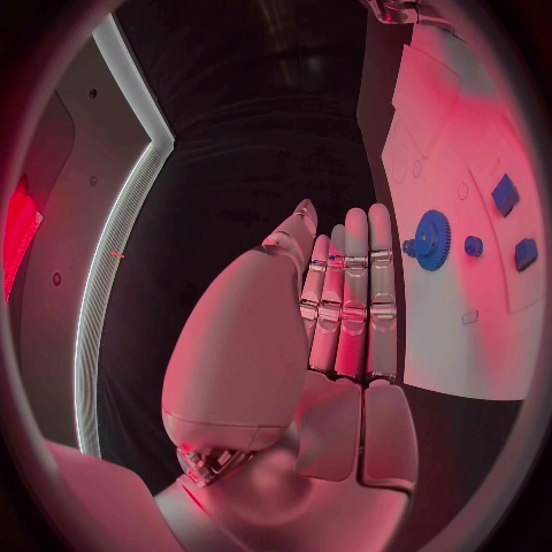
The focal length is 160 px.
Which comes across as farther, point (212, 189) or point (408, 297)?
point (212, 189)

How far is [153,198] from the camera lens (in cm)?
111.1

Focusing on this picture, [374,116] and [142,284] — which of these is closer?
[374,116]

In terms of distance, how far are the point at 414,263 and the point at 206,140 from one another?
1.64m

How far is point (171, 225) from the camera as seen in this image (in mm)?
940

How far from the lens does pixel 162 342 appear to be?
739 mm

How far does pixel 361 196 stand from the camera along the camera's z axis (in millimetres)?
747

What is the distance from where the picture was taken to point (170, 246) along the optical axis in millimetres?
891

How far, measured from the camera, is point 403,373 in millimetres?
182

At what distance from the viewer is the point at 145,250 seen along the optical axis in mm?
943

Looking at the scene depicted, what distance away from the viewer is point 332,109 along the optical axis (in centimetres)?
93.0

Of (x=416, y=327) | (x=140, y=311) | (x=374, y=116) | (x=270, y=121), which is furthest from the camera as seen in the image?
(x=270, y=121)

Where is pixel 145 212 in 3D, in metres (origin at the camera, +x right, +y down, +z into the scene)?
(-1.208, -0.466, 1.081)

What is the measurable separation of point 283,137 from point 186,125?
123.4 cm

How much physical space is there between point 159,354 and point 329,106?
1.82 metres

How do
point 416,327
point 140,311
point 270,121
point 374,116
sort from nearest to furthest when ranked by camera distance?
point 416,327, point 374,116, point 140,311, point 270,121

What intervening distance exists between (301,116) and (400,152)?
1154 millimetres

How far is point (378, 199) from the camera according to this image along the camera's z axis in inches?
12.63

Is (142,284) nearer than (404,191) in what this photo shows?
No

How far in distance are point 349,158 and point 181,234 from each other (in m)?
1.14

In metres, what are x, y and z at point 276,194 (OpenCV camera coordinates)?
(-0.011, -0.362, 0.831)

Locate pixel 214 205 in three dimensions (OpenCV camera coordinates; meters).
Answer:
(-0.400, -0.355, 0.900)

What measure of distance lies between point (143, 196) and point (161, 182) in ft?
0.82
